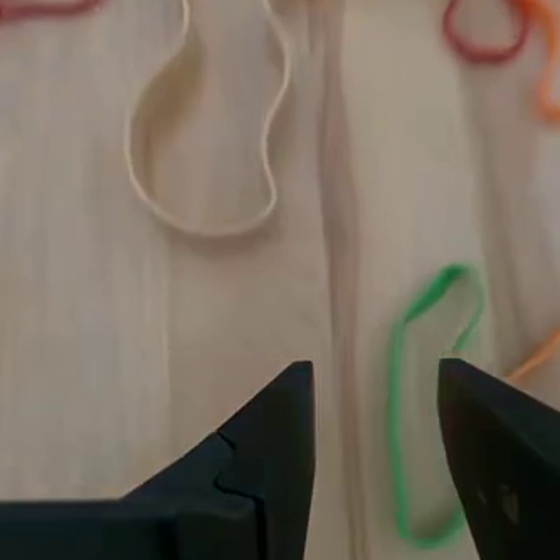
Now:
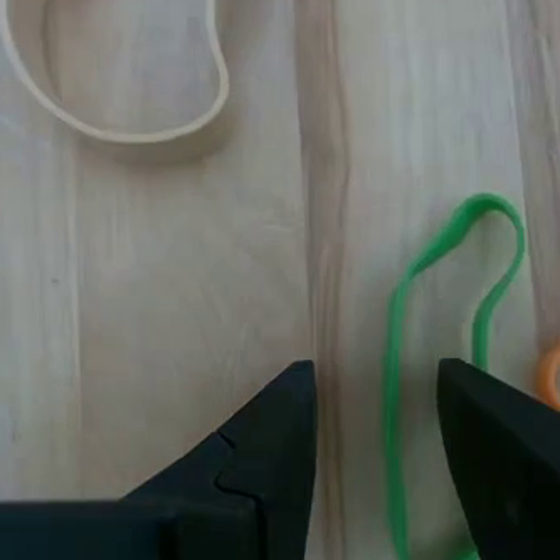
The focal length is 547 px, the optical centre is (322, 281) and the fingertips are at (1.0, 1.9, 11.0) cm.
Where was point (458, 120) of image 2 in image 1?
[435, 213]
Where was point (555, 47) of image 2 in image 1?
[503, 161]
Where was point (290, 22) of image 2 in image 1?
[316, 150]
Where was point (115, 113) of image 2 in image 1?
[195, 214]
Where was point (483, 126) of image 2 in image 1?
[453, 218]
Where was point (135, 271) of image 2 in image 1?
[210, 323]
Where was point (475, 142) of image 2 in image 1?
[447, 229]
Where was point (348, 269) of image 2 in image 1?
[361, 318]
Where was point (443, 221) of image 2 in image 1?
[427, 282]
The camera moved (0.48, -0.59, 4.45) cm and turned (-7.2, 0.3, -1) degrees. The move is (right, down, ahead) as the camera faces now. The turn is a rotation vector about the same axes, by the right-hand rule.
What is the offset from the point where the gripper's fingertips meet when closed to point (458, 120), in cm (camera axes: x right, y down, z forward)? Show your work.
Match in image 1: (435, 213)
Lens distortion: small
Without the rotation = (435, 213) rotated by (7.2, -0.3, 1) degrees = (436, 144)
Disparity in y = 144 − 120 = 24 px
Pixels from centre = 144 − 281 = -137 px
Depth = (focal length × move down − pixels from centre × move ahead) / disparity = (547 × (-0.59) − (-137) × 4.45) / 24 = (-322.73 − (-609.65)) / 24 = 286.92 / 24 = 12.0 cm
Right of the camera = (x − centre x) × depth / focal length = (458 − 322) × 12.0 / 547 = 3.0 cm
Down from the camera = (y − centre y) × depth / focal length = (120 − 281) × 12.0 / 547 = -3.5 cm
Offset = (right, down, depth) − fingertips = (3.0, -3.5, 12.0) − (1.0, 1.9, 11.0) = (2.0, -5.4, 1.0) cm
Between the fingers? no
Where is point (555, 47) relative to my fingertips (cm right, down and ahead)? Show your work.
Match in image 1: (503, 161)
Lens distortion: small
Without the rotation = (503, 161) rotated by (7.2, -0.3, 1) degrees = (509, 90)
Disparity in x = 509 − 555 = -46 px
Pixels from centre = 509 − 322 = 187 px
Depth = (focal length × move right − pixels from centre × move ahead) / disparity = (547 × 0.48 − 187 × 4.45) / (-46) = (262.56 − 832.15) / (-46) = -569.59 / (-46) = 12.4 cm
Right of the camera = (x − centre x) × depth / focal length = (555 − 322) × 12.4 / 547 = 5.3 cm
Down from the camera = (y − centre y) × depth / focal length = (47 − 281) × 12.4 / 547 = -5.3 cm
Offset = (right, down, depth) − fingertips = (5.3, -5.3, 12.4) − (1.0, 1.9, 11.0) = (4.3, -7.2, 1.4) cm
Between the fingers? no
